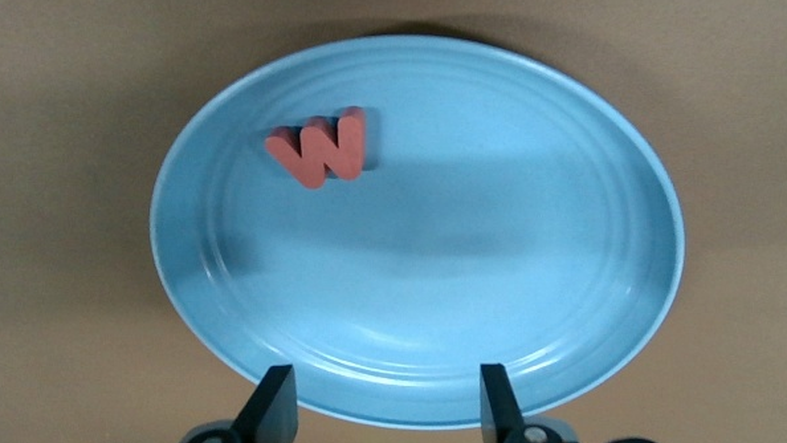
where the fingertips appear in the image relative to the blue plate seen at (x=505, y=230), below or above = Below
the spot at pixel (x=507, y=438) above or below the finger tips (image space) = Below
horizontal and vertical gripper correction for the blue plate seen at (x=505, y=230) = Right: 4.5 cm, then up: 4.2 cm
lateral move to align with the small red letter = Left: 2.3 cm
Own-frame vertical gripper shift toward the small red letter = Up
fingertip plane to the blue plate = 4.6 cm
